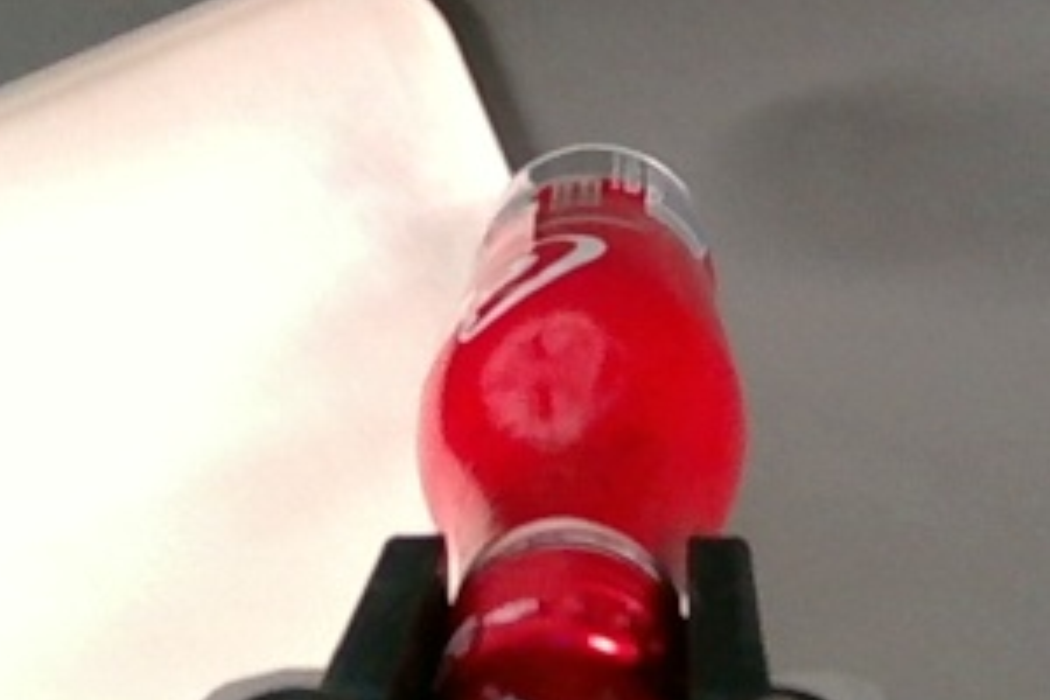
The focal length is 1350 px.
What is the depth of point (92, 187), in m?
0.406
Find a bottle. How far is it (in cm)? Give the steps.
Pixel: (582, 404)
Endpoints: (428, 498), (733, 498)
Size in pixels = 733 - 428 = 305 px
Real size ≈ 4.0 cm
Depth = focal length * real size / size in pixels = 1350 * 4.0 / 305 = 17.7 cm
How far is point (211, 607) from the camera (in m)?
0.424
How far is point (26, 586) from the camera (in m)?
0.426
